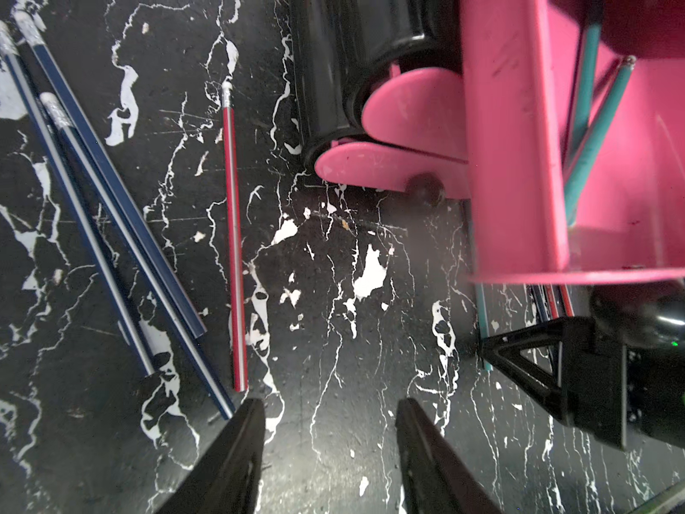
checking depth order, the point at (606, 433) or the point at (498, 131) nearer the camera? -> From the camera's viewpoint, the closer of the point at (606, 433) and the point at (498, 131) is the point at (498, 131).
the point at (417, 47) vs the point at (22, 165), which is further away -> Comparing how far the point at (417, 47) and the point at (22, 165) are from the camera, the farther is the point at (22, 165).
Is the camera closer to the point at (449, 392) than to the point at (275, 380)? -> no
Could you estimate how far the point at (613, 421) is from the camera (mm)? -> Looking through the camera, the point at (613, 421) is about 165 millimeters away.
